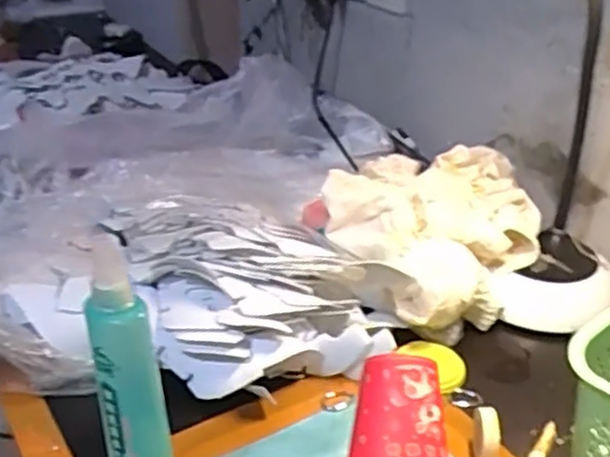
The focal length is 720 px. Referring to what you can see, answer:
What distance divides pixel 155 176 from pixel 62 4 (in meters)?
0.943

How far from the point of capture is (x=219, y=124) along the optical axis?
884 mm

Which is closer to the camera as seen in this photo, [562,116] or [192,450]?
[192,450]

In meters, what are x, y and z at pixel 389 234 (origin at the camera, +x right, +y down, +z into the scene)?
(0.079, 0.006, 0.669)

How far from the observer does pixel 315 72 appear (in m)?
1.081

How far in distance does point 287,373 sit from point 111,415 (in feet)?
0.697

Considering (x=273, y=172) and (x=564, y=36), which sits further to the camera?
(x=273, y=172)

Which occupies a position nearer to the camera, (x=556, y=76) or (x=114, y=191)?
(x=114, y=191)

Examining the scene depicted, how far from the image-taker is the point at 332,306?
2.054 ft

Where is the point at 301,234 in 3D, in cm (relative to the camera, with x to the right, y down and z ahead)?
(-0.3, 0.6, 70.2)

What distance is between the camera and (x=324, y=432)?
0.588 meters

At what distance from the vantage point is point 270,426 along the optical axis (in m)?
0.591

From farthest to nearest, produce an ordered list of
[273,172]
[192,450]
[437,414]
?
1. [273,172]
2. [192,450]
3. [437,414]

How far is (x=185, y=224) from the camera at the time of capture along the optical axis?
72.5 centimetres

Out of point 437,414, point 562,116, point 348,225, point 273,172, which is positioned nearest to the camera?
point 437,414

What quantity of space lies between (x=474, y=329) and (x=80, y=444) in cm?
37.9

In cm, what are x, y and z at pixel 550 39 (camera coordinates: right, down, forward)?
(25.6, -19.7, 74.7)

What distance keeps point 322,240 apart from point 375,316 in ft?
0.305

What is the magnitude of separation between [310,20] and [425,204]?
1.745 feet

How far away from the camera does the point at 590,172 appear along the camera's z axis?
0.768 metres

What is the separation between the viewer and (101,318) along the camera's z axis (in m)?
0.423

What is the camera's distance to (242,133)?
36.81 inches
